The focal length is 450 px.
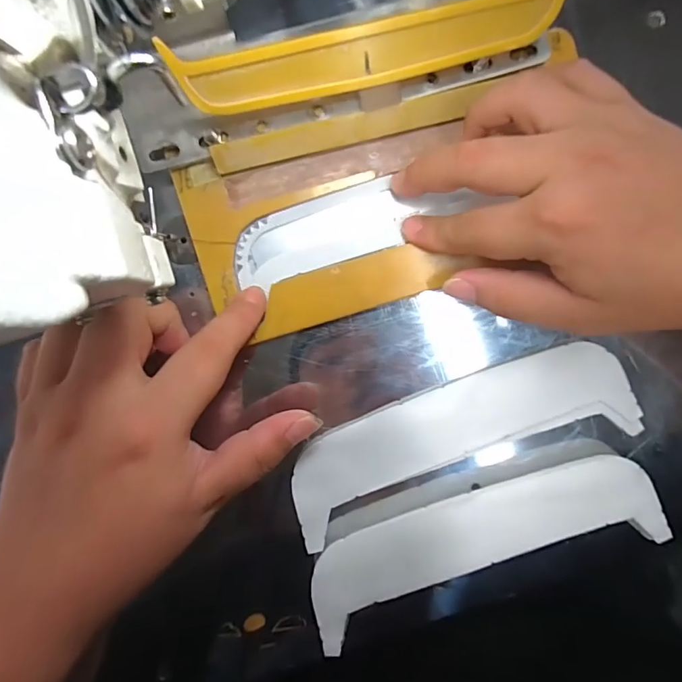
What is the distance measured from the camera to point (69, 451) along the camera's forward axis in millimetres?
192

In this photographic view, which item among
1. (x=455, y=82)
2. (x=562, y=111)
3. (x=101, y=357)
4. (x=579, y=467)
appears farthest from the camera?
(x=579, y=467)

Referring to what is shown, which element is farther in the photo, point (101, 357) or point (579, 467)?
point (579, 467)

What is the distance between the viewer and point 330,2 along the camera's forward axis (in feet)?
0.846

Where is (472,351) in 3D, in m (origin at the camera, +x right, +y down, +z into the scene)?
(0.075, 0.005, 0.253)

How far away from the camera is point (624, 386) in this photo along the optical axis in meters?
0.249

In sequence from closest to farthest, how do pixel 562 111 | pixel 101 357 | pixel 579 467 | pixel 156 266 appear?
pixel 156 266 → pixel 562 111 → pixel 101 357 → pixel 579 467

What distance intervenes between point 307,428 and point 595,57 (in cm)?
29.8

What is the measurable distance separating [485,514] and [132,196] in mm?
230

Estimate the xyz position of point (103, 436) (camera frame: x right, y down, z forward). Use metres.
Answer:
(-0.092, 0.036, 0.189)

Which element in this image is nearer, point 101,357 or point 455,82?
point 101,357

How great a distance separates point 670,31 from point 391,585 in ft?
1.185

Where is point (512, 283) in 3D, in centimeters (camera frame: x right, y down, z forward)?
(8.0, -2.8, 20.2)

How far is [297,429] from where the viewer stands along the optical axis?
0.742 ft

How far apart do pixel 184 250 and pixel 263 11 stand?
0.153 metres

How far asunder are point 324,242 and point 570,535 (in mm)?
207

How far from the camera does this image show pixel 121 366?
0.198 meters

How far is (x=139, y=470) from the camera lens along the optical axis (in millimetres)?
193

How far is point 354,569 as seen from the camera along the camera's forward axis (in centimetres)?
25.7

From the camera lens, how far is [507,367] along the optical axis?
0.254 m

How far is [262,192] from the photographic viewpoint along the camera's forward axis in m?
0.236

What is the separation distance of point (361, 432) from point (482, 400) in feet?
0.231

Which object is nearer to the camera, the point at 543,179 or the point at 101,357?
the point at 543,179
